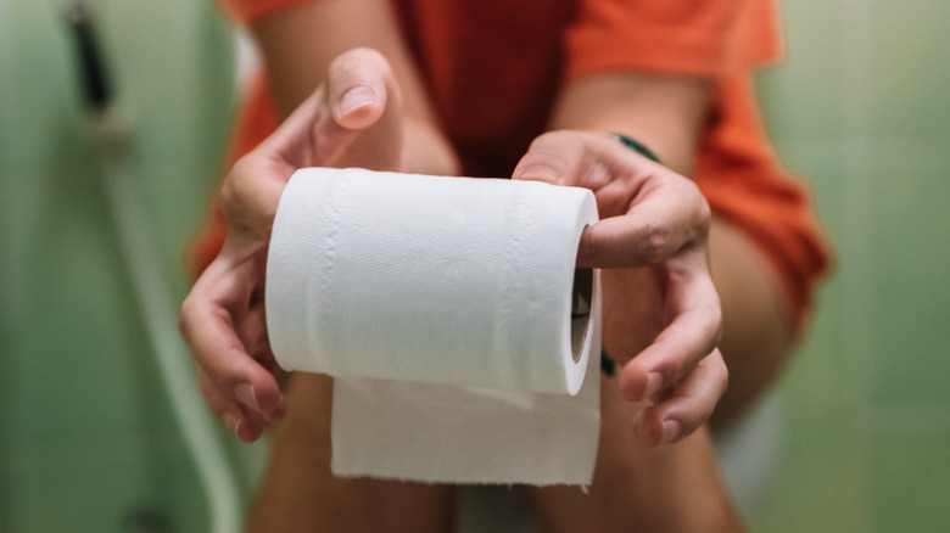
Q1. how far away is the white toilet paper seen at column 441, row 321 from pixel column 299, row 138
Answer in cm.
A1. The 3D distance between pixel column 299, row 138 and the white toilet paper seen at column 441, row 321 comes to 11.0 cm.

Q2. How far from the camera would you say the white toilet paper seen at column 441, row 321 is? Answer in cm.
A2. The camera is separated from the white toilet paper seen at column 441, row 321 by 40.6 cm.

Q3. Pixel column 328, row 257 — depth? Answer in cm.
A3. The z-distance from the camera to pixel column 328, row 257 is 40.8 cm.

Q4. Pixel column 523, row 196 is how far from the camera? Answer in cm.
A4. Along the camera's viewing axis, pixel column 523, row 196 is 40.9 cm out.

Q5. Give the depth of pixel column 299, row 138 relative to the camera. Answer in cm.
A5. The distance between the lens and pixel column 299, row 138 is 47.8 cm.

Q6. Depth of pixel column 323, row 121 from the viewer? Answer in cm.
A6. Pixel column 323, row 121 sits 47.8 cm from the camera.

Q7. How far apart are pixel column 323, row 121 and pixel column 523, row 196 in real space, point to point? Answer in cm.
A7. From pixel column 323, row 121 to pixel column 523, row 196 it is 10.3 cm.

